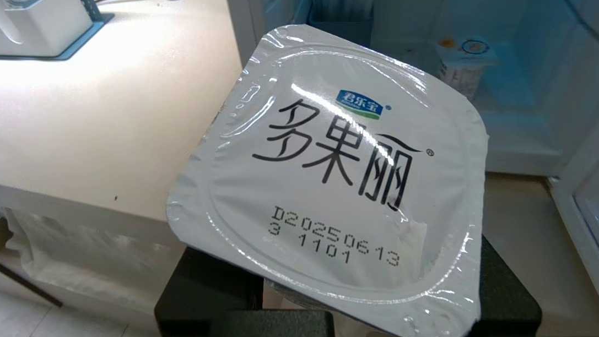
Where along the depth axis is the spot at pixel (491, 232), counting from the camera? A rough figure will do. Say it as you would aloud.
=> Three hundred ninety-six millimetres.
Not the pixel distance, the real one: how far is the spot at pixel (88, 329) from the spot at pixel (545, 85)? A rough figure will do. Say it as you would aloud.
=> One thousand four hundred sixty millimetres.
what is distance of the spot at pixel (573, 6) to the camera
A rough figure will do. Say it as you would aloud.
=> Three hundred seventy-nine millimetres.
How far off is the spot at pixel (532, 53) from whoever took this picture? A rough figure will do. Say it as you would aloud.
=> Four hundred fifty-eight millimetres.
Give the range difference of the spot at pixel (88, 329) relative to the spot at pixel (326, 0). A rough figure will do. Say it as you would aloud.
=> Seven hundred eighty-one millimetres.
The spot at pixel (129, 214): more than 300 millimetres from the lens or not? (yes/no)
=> Yes.
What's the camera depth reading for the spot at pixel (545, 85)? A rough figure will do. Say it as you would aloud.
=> Four hundred twenty-seven millimetres.
